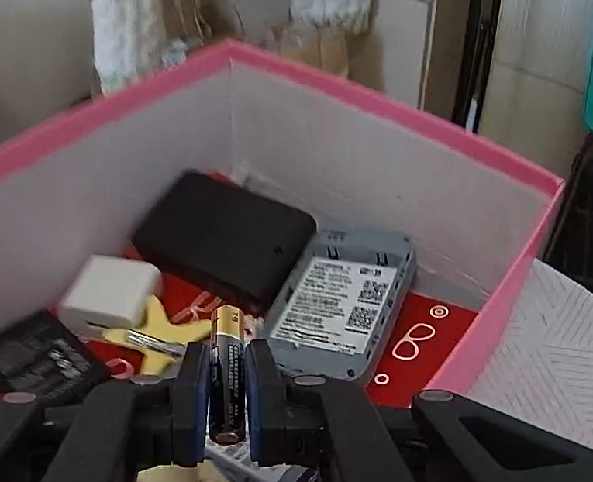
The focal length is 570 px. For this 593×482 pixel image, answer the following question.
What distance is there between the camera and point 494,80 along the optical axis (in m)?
0.966

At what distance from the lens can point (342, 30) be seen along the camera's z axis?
43.58 inches

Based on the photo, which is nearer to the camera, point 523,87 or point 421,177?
point 421,177

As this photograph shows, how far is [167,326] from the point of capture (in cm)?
27.8

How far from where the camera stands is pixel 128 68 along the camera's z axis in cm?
88.0

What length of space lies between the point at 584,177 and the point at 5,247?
2.382 feet

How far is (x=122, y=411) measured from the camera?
3.25 inches

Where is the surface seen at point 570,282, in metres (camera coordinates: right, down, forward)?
(0.171, 0.026, 0.330)

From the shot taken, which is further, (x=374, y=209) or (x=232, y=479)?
(x=374, y=209)

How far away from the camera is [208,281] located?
0.991 feet

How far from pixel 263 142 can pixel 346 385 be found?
261 millimetres

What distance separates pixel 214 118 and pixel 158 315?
0.126 metres

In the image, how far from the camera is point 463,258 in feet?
0.937

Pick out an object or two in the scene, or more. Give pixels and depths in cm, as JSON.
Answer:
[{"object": "pink-rimmed cardboard box", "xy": [394, 110], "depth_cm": 27.3}, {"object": "black-and-gold cylindrical battery", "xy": [225, 370], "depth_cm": 12.4}]

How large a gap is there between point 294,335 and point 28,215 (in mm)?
143

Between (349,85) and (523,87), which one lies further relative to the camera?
(523,87)

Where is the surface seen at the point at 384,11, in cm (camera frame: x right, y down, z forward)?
(19.4, -47.9, 113.9)

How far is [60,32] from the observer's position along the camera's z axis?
134.1 centimetres
